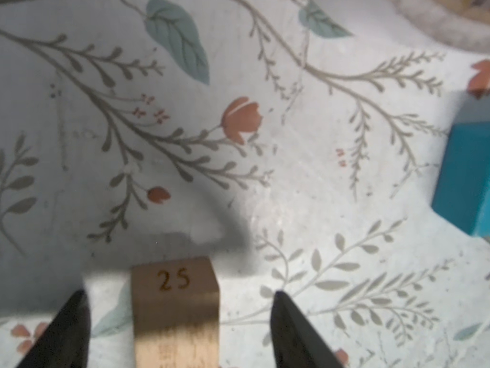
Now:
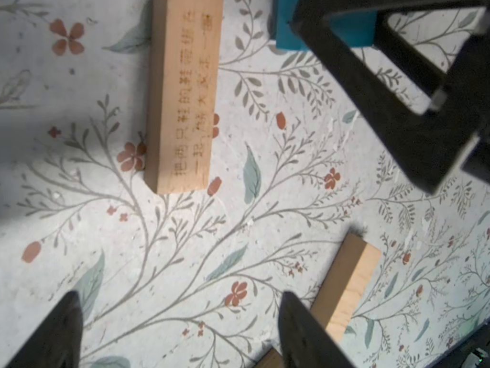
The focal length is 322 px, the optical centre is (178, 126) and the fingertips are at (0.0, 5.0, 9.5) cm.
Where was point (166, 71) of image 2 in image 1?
out of view
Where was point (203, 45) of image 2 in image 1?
[192, 354]
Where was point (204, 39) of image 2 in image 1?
[193, 348]
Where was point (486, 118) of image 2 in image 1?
out of view
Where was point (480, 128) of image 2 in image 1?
out of view
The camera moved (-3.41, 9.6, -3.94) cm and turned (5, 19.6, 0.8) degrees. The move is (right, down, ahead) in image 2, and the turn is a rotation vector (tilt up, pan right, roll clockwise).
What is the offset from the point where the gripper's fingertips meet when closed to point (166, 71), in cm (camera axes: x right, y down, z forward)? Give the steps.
Same point in image 1: out of view, so can't triangulate
Depth: about 11.7 cm
Right of the camera = (x - centre x) * depth / focal length = (166 - 178) * 11.7 / 322 = -0.4 cm
Down from the camera = (y - centre y) * depth / focal length = (71 - 126) * 11.7 / 322 = -2.0 cm
From the fingertips = (right, down, depth) - fingertips = (-0.4, -2.0, 11.7) - (0.0, 5.0, 9.5) = (-0.4, -7.0, 2.2) cm
Is that point where the fingertips would close? no
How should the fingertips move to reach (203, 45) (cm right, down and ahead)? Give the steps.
Same point in image 1: (192, 354)
Lens distortion: small
Corrected for the turn = (192, 354) rotated by (-5, -19.6, -0.8) degrees = (80, 412)
Disparity in y = 412 - 45 = 367 px
Pixels from centre = 412 - 126 = 286 px
Depth = (focal length * move down - pixels from centre * move ahead) / disparity = (322 * 9.6 - 286 * (-3.94)) / 367 = (3091.2 - (-1126.84)) / 367 = 4218.04 / 367 = 11.5 cm
Right of the camera: about 0.9 cm
Down from the camera: about -2.7 cm
From the fingertips = (right, down, depth) - fingertips = (0.9, -2.7, 11.5) - (0.0, 5.0, 9.5) = (0.9, -7.7, 2.0) cm
Is that point where the fingertips would close? no
